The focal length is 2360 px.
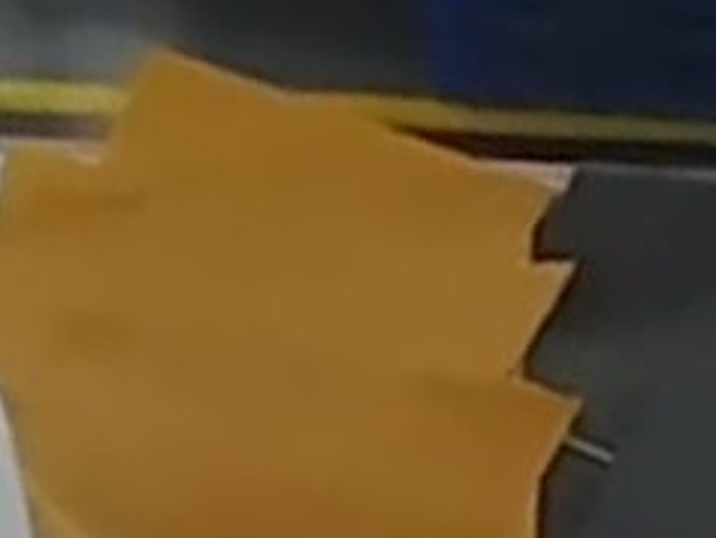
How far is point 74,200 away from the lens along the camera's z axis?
732 mm

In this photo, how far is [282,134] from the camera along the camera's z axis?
2.354 ft

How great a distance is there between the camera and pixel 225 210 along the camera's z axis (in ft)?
2.290

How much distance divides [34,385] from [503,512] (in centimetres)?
14.6

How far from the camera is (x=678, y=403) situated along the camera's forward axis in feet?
2.119

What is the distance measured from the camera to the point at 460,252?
2.269 ft

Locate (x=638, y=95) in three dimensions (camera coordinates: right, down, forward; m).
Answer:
(0.343, -0.212, 2.869)

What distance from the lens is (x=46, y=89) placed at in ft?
8.931

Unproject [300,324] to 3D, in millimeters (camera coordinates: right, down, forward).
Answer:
(-16, 16, 668)

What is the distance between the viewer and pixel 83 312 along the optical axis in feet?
2.259

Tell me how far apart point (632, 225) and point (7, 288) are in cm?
18.7

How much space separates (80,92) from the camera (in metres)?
2.759

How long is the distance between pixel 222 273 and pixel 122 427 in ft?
0.182

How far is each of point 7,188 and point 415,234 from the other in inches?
5.67

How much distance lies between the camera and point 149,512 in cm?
62.9

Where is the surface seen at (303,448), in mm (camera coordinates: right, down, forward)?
(-14, 48, 629)

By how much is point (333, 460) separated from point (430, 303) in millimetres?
67

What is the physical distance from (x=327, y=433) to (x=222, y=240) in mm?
81
